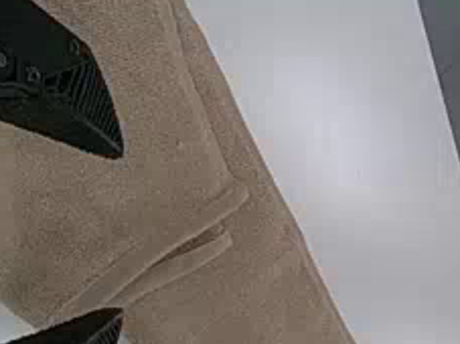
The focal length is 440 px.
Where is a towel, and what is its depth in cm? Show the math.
Position in the image: (155, 233)
Edge pixels: (12, 311), (271, 181)
Size in pixels = sqrt((271 - 12)^2 + (311 - 181)^2) = 290 px
Actual size ≈ 20.6 cm
Depth = focal length * actual size / size in pixels = 440 * 20.6 / 290 = 31.3 cm
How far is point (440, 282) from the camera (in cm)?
55.5
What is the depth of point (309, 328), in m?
0.424
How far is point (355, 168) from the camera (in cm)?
42.4
